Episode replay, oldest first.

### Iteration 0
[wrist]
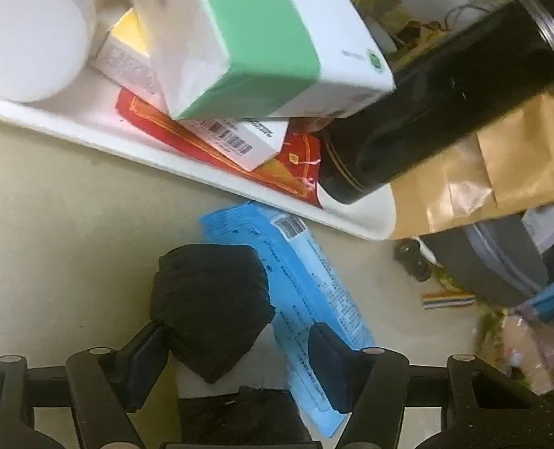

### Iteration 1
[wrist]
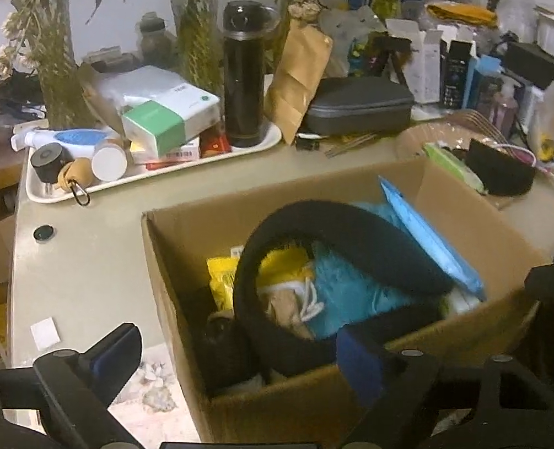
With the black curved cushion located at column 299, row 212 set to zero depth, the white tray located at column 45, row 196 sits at 0.27 m.
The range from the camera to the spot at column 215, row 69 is 0.72 m.
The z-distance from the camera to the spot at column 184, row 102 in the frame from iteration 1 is 0.61 m.
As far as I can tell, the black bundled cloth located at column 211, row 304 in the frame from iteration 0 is 0.14 m from the camera.
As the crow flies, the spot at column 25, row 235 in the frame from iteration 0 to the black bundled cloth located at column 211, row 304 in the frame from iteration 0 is 0.08 m.
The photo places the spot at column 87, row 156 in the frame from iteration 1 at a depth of 0.60 m.
